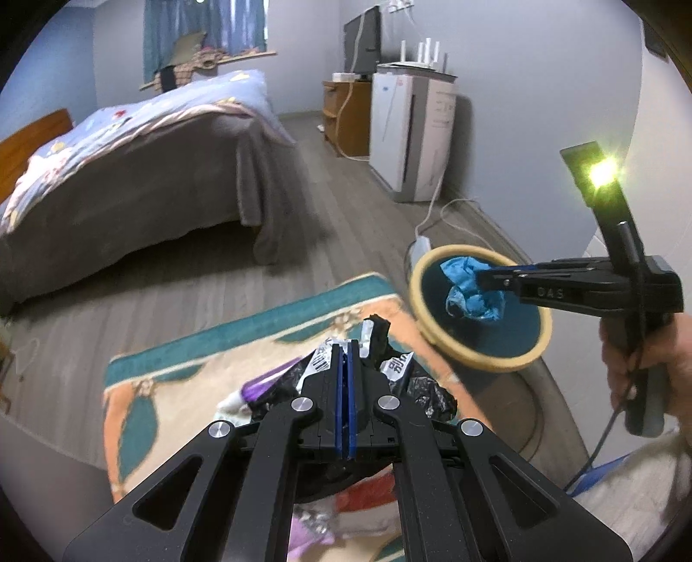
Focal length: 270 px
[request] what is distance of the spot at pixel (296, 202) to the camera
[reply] The picture puts the spot at pixel (296, 202) at a depth of 1107 mm.
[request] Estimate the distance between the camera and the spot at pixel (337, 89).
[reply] The z-distance from the camera to the spot at pixel (337, 89) is 1224 mm.
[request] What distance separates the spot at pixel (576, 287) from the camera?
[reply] Looking through the camera, the spot at pixel (576, 287) is about 109 mm away.
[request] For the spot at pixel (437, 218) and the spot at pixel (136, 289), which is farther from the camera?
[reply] When the spot at pixel (437, 218) and the spot at pixel (136, 289) are compared by camera distance, the farther is the spot at pixel (437, 218).
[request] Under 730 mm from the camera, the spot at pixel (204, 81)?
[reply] No.
